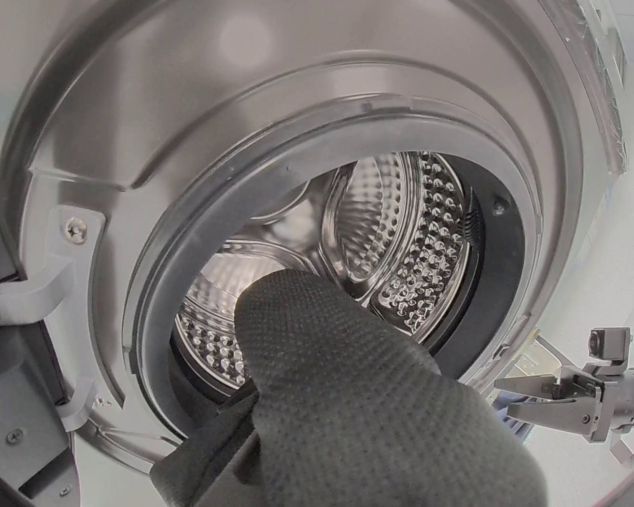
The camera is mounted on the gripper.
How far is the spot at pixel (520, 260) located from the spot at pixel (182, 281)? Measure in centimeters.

Looks like 24.1 cm.

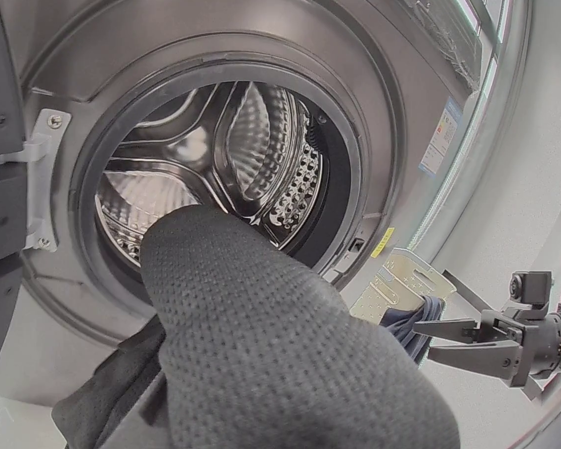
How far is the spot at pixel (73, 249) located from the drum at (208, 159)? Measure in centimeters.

Looks like 34.6 cm.

